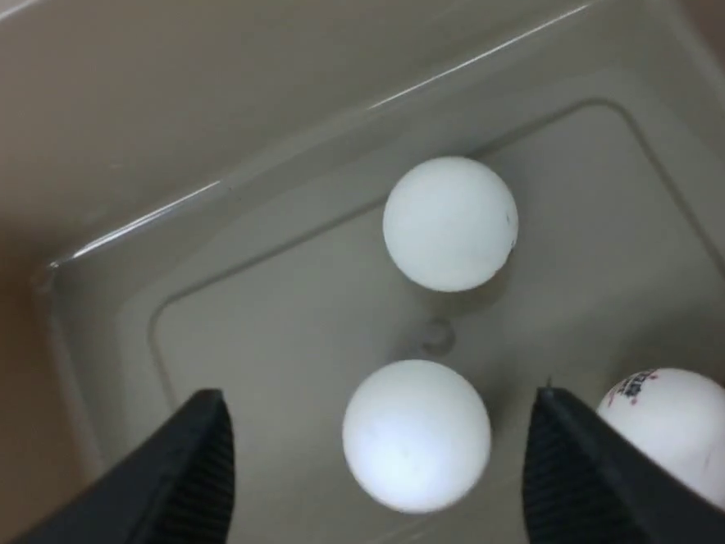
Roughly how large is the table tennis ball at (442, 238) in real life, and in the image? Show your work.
True size ~ 3.9 cm
Endpoints: (419, 284), (480, 163)
Size in the image = sqrt((480 - 419)**2 + (284 - 163)**2) = 136 px
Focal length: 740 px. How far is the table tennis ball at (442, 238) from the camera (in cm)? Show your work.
Distance = focal length * true size / size in the image = 740 * 3.9 / 136 = 21.2 cm
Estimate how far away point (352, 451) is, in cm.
20.0
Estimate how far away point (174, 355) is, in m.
0.25
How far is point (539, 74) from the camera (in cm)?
25.5
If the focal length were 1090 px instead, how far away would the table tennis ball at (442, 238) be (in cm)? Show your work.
Distance = focal length * true size / size in the image = 1090 * 3.9 / 136 = 31.3 cm
